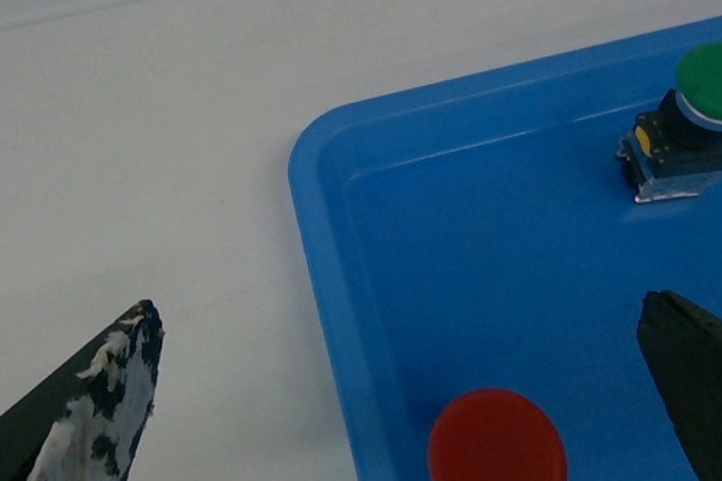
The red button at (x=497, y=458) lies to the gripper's right.
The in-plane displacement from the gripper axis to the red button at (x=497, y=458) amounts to 0.030 m right and 0.075 m down.
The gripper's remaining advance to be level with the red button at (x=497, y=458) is 0.027 m.
